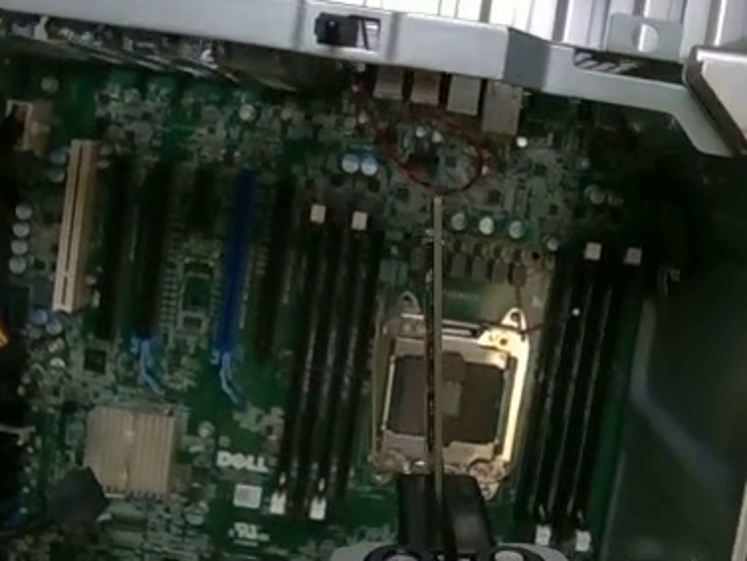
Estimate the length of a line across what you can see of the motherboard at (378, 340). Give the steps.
True size ~ 31.1 cm
Edge pixels: (25, 336), (633, 343)
Size in the image = sqrt((633 - 25)**2 + (343 - 336)**2) = 608 px
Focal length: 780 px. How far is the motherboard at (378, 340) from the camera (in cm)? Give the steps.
Distance = focal length * true size / size in the image = 780 * 31.1 / 608 = 39.9 cm
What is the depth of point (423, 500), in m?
0.14
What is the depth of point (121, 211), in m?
0.40
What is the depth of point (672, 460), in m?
0.34
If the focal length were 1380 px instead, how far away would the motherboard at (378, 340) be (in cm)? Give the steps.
Distance = focal length * true size / size in the image = 1380 * 31.1 / 608 = 70.6 cm
